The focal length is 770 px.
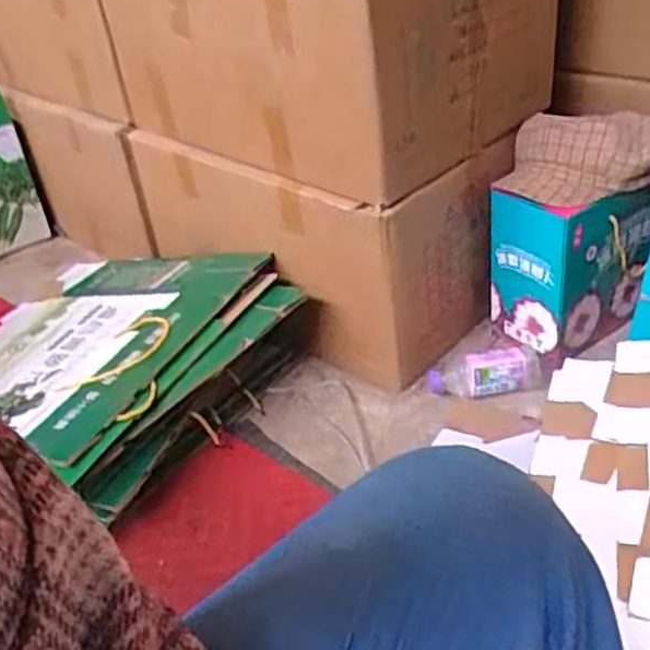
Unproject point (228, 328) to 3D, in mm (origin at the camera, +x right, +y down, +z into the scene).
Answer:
(-132, 5, 1074)

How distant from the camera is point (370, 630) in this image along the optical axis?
350 mm

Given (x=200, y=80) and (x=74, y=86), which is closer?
(x=200, y=80)

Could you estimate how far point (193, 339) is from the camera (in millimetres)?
1062

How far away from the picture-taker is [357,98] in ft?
3.25

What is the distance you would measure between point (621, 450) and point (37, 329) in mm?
947

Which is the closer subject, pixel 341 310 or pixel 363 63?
pixel 363 63

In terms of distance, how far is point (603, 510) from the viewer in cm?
72.4

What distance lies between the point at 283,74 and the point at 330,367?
45.1 cm

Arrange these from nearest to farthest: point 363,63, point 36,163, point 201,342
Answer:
point 363,63 → point 201,342 → point 36,163

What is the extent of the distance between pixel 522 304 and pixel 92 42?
870 mm

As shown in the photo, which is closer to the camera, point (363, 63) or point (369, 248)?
point (363, 63)

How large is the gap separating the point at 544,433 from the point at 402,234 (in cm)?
32.1

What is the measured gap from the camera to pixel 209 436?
3.559 feet

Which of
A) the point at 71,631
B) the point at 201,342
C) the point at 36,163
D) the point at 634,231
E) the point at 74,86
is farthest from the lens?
the point at 36,163

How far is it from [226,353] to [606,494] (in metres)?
0.52

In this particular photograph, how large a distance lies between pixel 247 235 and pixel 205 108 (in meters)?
0.21

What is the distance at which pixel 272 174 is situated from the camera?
1142 mm

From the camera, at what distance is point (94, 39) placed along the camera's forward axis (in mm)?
1365

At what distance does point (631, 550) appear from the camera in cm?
66.9

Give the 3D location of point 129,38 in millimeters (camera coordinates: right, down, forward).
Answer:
(-316, -465, 1278)

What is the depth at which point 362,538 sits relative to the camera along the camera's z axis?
1.232 feet

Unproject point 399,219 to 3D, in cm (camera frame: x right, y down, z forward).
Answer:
(9.9, -14.0, 101.8)
